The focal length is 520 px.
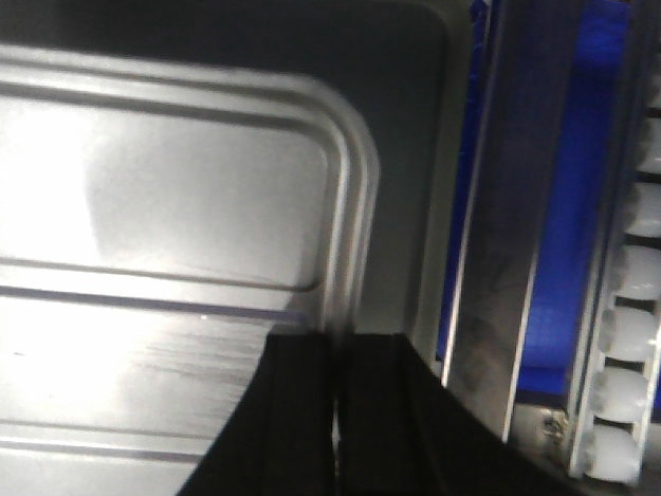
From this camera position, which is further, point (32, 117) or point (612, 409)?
point (612, 409)

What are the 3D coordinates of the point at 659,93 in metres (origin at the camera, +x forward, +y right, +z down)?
(0.271, 0.170, -0.080)

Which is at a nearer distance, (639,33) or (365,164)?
(365,164)

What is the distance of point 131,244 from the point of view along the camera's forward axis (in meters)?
0.134

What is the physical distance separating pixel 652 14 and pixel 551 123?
0.095m

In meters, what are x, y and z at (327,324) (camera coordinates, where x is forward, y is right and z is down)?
(0.120, -0.001, 0.017)

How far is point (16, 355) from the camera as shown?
14.0 cm

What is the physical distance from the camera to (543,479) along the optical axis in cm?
6.8

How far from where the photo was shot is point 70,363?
0.463 ft

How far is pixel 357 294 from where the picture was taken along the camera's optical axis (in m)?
0.123

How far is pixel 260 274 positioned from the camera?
13.3 cm

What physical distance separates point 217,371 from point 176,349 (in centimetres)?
1.2

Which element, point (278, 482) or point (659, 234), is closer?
point (278, 482)

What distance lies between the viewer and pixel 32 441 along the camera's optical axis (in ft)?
0.491

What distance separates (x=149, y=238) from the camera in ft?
0.437

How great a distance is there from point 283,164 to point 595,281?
0.220 metres

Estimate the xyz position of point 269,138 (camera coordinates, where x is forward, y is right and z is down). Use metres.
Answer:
(0.124, -0.015, -0.026)

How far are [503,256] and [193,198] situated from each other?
177 millimetres

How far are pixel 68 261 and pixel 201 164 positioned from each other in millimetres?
44

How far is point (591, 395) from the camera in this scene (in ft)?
0.892

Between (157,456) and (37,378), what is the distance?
0.127 ft

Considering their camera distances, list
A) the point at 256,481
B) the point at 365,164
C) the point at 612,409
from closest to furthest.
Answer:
the point at 256,481 < the point at 365,164 < the point at 612,409

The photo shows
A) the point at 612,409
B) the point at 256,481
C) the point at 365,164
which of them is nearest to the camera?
the point at 256,481
